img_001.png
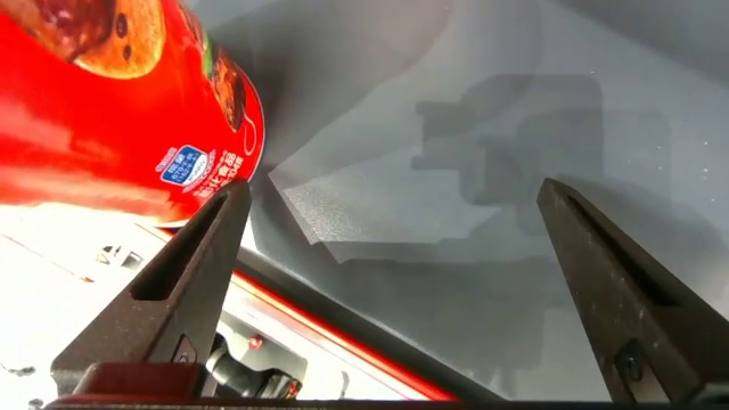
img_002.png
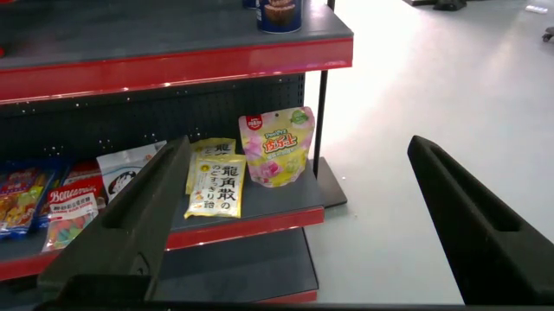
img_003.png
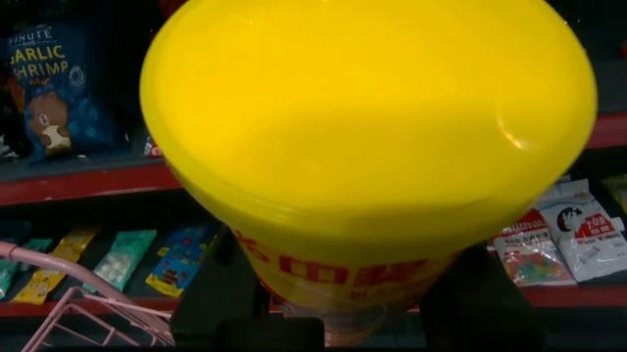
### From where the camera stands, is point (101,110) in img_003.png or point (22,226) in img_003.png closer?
Point (101,110) in img_003.png, it seems.

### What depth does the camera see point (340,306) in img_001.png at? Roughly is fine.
Looks like 130 mm.

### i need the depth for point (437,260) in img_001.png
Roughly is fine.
It's 132 mm away.

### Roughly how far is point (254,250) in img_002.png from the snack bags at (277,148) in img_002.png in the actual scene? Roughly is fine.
Around 545 mm, point to point.

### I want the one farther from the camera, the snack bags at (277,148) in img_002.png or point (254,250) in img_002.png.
Point (254,250) in img_002.png is the farther one.

